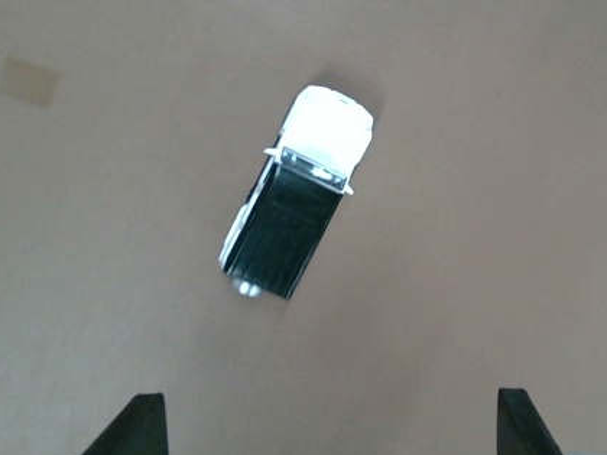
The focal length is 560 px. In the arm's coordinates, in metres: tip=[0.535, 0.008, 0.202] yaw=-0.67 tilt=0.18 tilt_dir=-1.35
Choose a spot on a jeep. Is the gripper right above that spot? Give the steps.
Jeep: at (298, 192)
Spot straight below the gripper: (311, 239)
Error right in the image ~ -0.006 m
Error up in the image ~ 0.028 m
Image right, in the arm's axes = (cos(yaw), sin(yaw)) = (cos(-0.67), sin(-0.67)) = (0.784, -0.621)
Image up, in the arm's axes = (-sin(yaw), cos(yaw)) = (0.621, 0.784)
Move = error right * image right + error up * image up = -0.006 * (0.784, -0.621) + 0.028 * (0.621, 0.784) = (0.013, 0.026) m
Goal = tip + move = (0.535, 0.008) + (0.013, 0.026) = (0.548, 0.034) m
Distance to move = sqrt(0.013**2 + 0.026**2) = 0.029 m
Lined up (within 0.02 m)? 0.029 >= 0.02, so no
